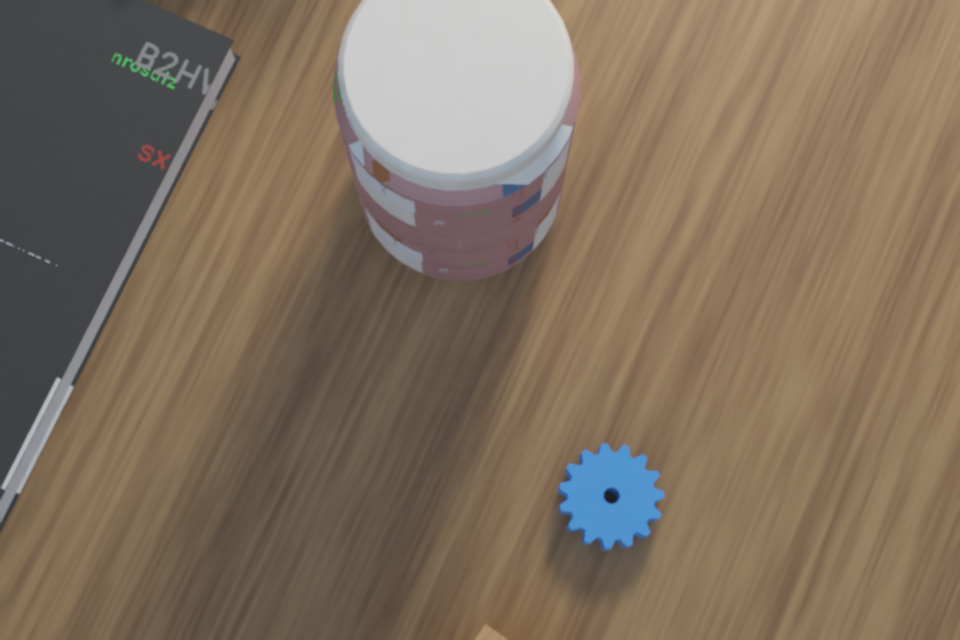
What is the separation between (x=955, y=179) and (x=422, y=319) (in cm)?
22.1

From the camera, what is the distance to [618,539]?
608 mm

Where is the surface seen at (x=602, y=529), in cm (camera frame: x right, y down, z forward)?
(4.6, 7.9, 60.4)

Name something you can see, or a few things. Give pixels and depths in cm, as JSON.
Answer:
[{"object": "gear", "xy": [625, 488], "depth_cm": 60.7}]

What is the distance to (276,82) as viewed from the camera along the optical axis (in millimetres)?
652

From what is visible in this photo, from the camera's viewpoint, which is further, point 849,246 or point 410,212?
point 849,246

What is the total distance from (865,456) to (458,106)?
23.2 centimetres

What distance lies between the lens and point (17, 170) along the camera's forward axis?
24.59 inches

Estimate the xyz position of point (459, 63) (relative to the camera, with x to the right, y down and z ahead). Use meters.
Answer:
(-0.006, -0.081, 0.506)

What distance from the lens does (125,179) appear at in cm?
62.4

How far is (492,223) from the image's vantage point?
0.548 m

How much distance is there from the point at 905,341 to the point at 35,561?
1.144ft

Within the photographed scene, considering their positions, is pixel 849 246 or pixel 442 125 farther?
pixel 849 246

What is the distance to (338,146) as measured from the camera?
25.49 inches

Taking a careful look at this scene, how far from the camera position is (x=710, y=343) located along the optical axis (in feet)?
2.077

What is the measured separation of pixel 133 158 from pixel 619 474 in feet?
0.735

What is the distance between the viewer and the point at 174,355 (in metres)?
0.632

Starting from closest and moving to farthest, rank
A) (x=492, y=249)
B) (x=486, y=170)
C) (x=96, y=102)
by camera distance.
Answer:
1. (x=486, y=170)
2. (x=492, y=249)
3. (x=96, y=102)
